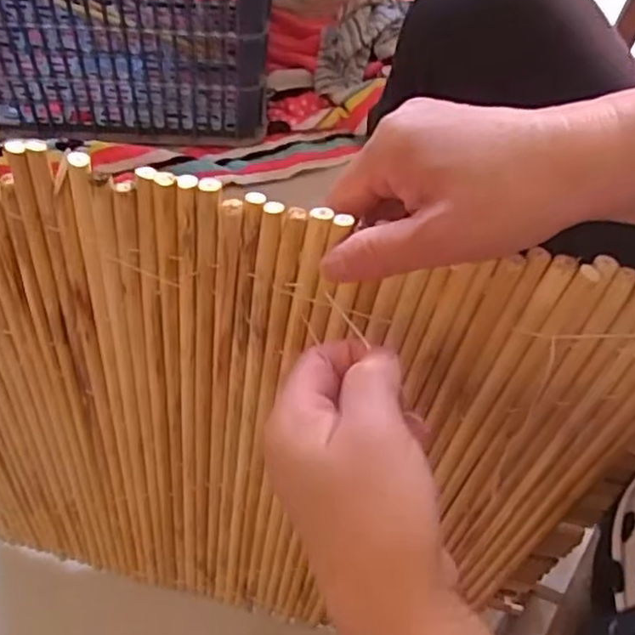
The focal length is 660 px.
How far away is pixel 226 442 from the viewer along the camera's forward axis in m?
0.423

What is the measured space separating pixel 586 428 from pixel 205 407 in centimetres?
21.5

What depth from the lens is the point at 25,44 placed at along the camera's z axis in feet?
2.695

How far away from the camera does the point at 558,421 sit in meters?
0.351

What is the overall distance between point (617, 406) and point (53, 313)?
303 millimetres

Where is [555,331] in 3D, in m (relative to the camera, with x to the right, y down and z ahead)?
(0.106, 0.008, 0.304)

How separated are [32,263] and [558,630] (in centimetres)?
44.4

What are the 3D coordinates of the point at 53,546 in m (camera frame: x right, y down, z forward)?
(-0.260, 0.226, 0.615)

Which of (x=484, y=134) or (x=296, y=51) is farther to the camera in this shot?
(x=296, y=51)

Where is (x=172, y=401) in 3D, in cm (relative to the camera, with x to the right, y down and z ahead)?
(-9.1, 5.3, 40.1)

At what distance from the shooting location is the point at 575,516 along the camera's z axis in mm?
424

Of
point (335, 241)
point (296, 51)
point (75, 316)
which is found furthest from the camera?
point (296, 51)

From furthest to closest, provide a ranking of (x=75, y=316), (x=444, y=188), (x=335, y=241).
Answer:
(x=75, y=316), (x=335, y=241), (x=444, y=188)

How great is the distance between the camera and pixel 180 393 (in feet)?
1.288

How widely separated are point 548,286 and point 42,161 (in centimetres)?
23.0

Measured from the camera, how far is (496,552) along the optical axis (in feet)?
1.516

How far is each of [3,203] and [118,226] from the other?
0.196ft

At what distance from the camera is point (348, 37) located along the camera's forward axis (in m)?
1.014

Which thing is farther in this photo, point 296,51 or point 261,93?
point 296,51

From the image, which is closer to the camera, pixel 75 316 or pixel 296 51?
pixel 75 316

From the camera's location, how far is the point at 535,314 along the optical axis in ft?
0.989

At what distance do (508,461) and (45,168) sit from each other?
0.954ft

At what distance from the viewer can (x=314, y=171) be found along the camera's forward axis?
967 millimetres
